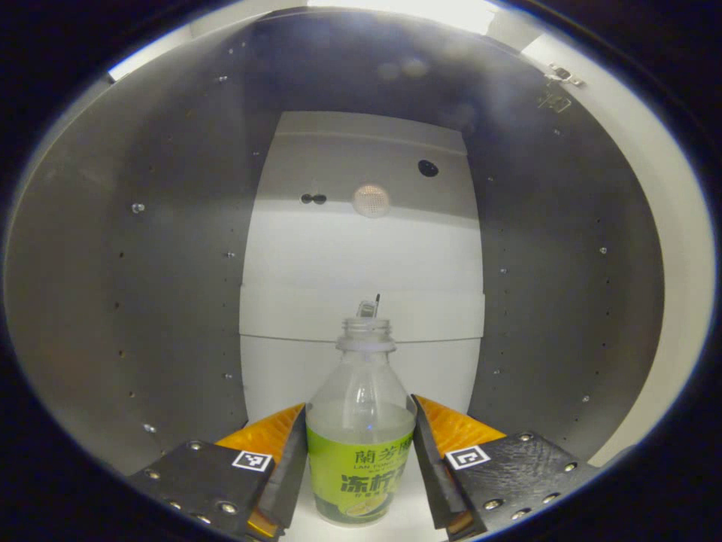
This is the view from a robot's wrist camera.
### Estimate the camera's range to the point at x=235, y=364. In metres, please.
I'd estimate 0.285 m.

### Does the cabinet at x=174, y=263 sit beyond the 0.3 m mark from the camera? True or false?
False

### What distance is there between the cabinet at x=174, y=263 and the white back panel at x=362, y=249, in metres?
0.257 m or so.

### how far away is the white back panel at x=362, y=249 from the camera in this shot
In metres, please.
It's 0.358 m away.

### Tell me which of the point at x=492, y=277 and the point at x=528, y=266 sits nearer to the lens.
The point at x=528, y=266 is closest.

